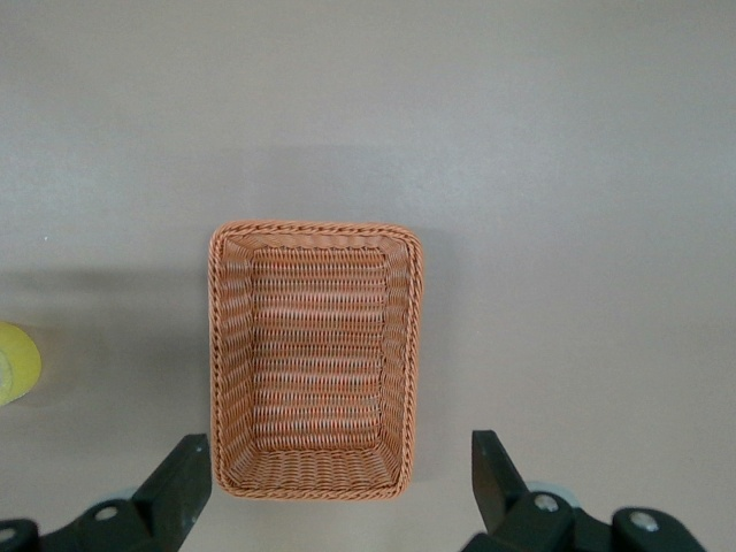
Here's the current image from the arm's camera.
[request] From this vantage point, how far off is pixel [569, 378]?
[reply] 593mm.
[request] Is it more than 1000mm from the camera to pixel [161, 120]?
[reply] No
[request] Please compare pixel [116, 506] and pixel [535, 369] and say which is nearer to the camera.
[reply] Pixel [116, 506], I think.
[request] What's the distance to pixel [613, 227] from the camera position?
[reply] The depth is 567mm.
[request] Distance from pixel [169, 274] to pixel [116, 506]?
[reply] Roughly 503mm in a straight line.
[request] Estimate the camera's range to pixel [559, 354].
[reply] Roughly 588mm.
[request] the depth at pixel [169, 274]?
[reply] 565mm or so.
